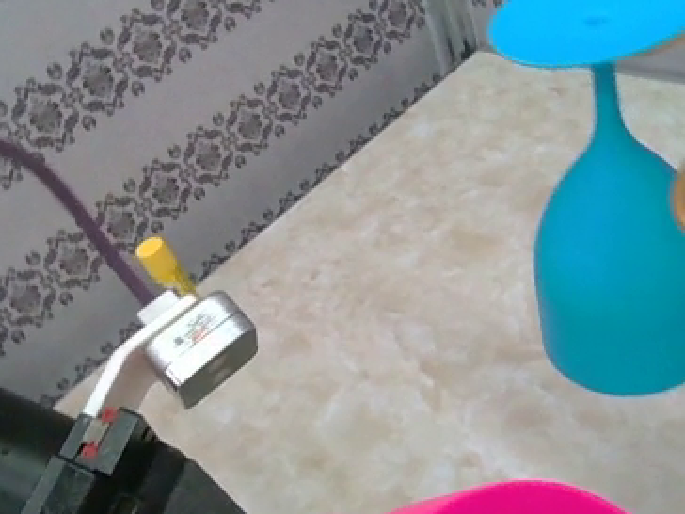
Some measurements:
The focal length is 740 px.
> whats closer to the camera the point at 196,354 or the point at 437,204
point at 196,354
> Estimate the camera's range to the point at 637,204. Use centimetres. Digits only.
28.8
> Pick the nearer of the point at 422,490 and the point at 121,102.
point at 422,490
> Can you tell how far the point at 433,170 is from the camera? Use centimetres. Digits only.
76.7
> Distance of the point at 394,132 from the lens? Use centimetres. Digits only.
84.8
